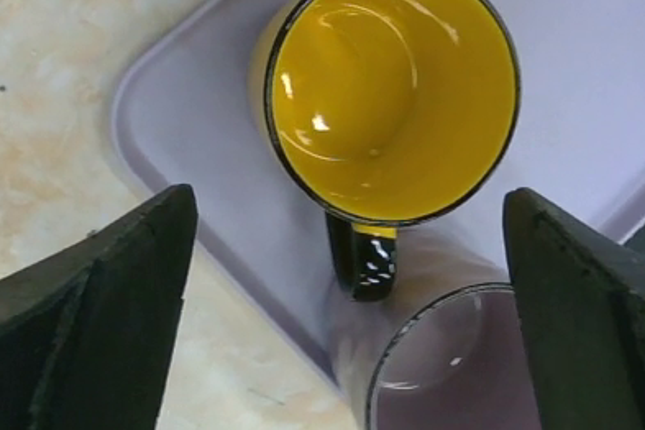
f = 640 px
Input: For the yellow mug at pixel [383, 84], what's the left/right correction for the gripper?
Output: Right 1.4 centimetres
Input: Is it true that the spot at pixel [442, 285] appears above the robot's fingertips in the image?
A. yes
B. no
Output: B
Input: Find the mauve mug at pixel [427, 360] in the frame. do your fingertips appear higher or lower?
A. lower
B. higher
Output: B
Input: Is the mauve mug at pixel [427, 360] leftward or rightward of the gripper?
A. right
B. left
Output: A
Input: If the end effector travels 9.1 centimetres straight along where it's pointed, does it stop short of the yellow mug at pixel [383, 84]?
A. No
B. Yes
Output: B
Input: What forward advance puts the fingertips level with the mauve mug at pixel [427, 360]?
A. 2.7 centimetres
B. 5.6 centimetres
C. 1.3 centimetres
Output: A
